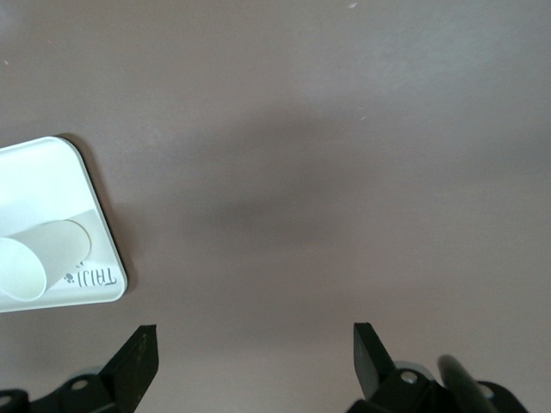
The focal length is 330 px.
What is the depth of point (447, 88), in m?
0.300
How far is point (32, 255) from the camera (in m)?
0.346
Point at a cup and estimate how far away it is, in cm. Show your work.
Position in the image: (37, 255)
Edges: (33, 228), (51, 285)
Span in the image = √((51 - 33)² + (285 - 228)²) = 60 px
Physical span ≈ 6.8 cm
Distance from the camera = focal length · physical span / span in the image = 330 · 6.8 / 60 = 37.4 cm
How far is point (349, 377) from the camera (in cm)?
41.9
